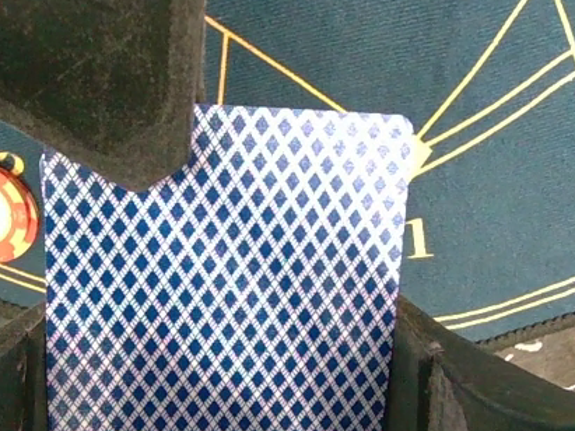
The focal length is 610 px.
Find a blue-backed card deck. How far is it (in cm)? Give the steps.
Pixel: (224, 272)
Endpoints: (48, 329), (391, 329)
Apparent size = 391 - 48 = 343 px
True size ≈ 6.1 cm
Depth = focal length · true size / apparent size = 610 · 6.1 / 343 = 10.8 cm
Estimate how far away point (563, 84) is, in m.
0.196
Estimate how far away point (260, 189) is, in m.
0.105
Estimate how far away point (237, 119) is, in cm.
10.3
